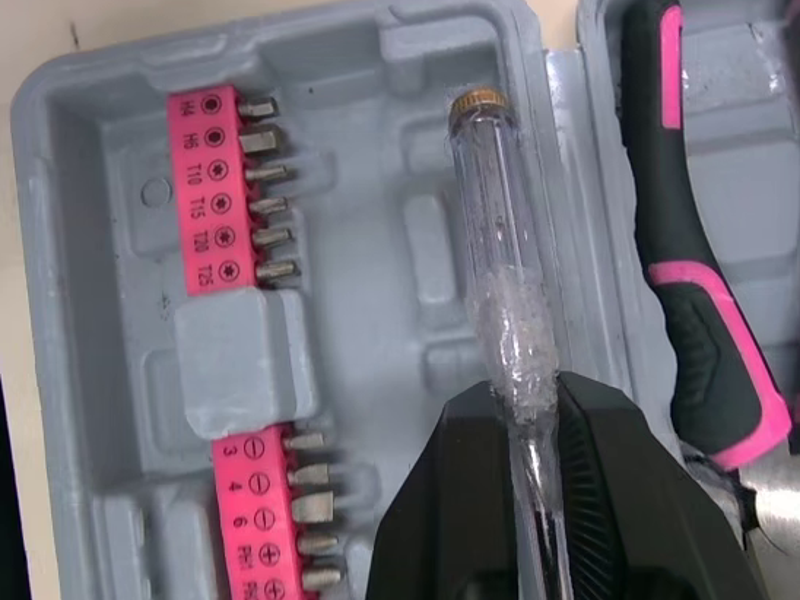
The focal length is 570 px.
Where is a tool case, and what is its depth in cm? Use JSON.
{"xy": [365, 76], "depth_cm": 13.9}
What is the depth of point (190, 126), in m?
0.128
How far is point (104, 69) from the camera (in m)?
0.125
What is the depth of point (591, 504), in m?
0.070
